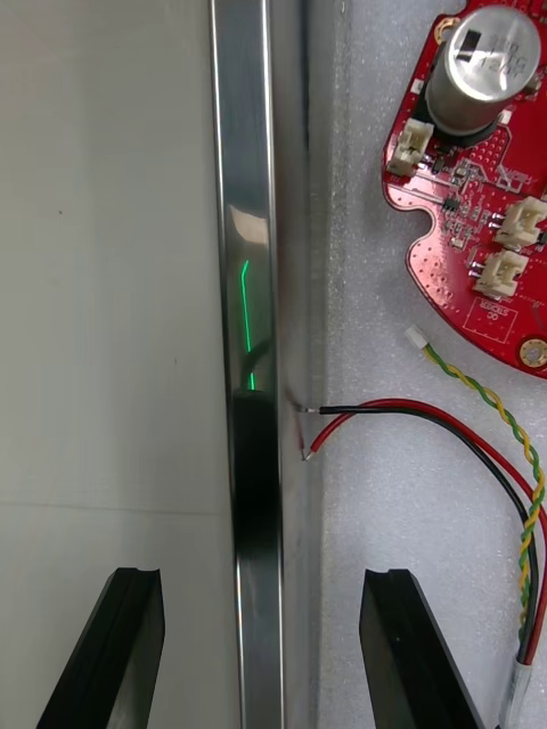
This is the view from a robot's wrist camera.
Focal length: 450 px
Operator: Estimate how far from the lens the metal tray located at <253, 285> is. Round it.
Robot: The camera is 4 inches from the metal tray located at <253, 285>.
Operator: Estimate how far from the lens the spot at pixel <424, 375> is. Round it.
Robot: The camera is 4 inches from the spot at pixel <424, 375>.
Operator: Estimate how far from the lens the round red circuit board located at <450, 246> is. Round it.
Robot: The camera is 4 inches from the round red circuit board located at <450, 246>.
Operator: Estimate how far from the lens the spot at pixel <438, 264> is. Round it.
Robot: The camera is 4 inches from the spot at pixel <438, 264>.
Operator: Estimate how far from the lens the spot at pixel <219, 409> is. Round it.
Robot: The camera is 5 inches from the spot at pixel <219, 409>.
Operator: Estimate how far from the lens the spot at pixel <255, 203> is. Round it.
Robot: The camera is 3 inches from the spot at pixel <255, 203>.
